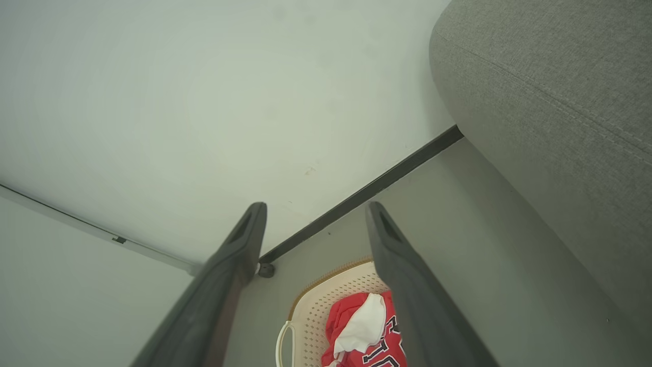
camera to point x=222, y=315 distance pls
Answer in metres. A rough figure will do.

About 0.07 metres

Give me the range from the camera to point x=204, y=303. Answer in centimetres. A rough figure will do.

About 7 centimetres

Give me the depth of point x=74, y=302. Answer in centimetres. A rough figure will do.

About 66 centimetres

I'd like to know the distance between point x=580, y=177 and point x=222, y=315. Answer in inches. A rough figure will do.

About 11 inches

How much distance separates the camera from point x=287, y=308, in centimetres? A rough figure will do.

About 80 centimetres

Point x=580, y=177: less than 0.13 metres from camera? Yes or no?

No

